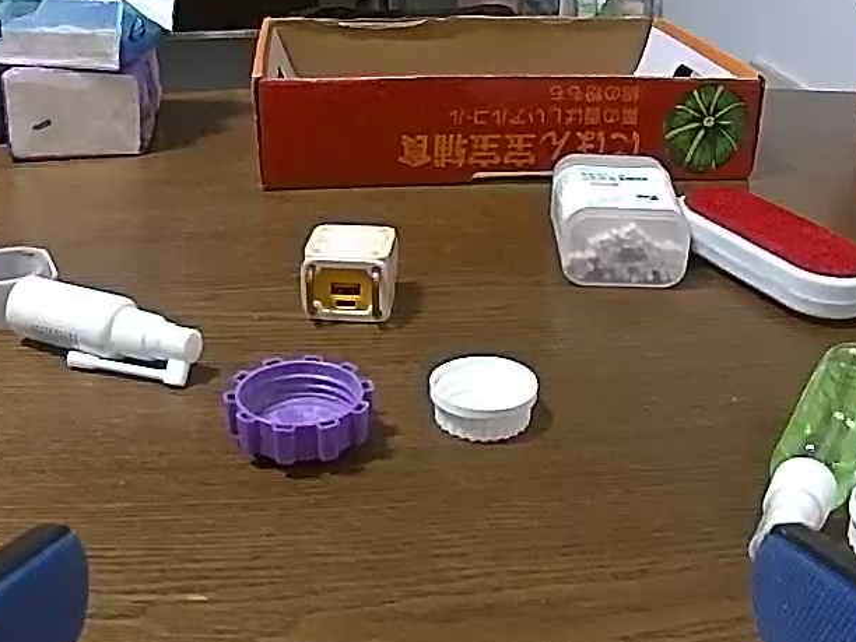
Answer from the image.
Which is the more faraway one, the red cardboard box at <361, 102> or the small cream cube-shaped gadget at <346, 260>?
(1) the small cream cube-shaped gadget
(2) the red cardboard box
(2)
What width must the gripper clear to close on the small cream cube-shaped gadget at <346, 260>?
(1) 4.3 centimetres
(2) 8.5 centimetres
(1)
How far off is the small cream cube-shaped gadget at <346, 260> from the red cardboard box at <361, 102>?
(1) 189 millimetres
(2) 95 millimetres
(1)
